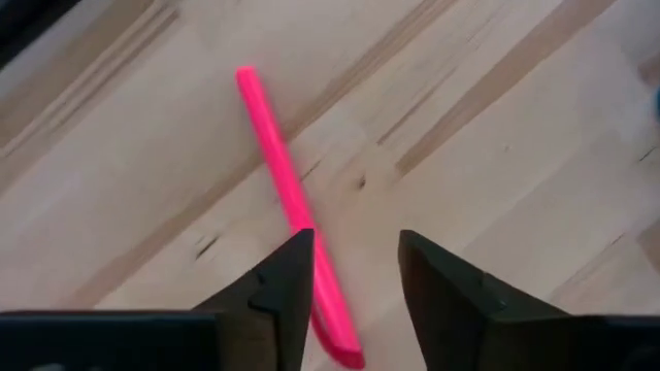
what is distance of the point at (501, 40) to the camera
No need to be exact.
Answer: around 14 cm
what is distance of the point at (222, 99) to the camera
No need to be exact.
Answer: around 14 cm
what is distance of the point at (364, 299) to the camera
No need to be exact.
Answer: around 15 cm
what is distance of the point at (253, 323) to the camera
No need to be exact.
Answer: around 5 cm
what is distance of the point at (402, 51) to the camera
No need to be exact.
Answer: around 14 cm
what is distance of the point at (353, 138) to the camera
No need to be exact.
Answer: around 14 cm
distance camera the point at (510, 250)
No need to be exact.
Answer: around 15 cm
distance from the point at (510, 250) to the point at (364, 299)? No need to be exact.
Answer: around 7 cm
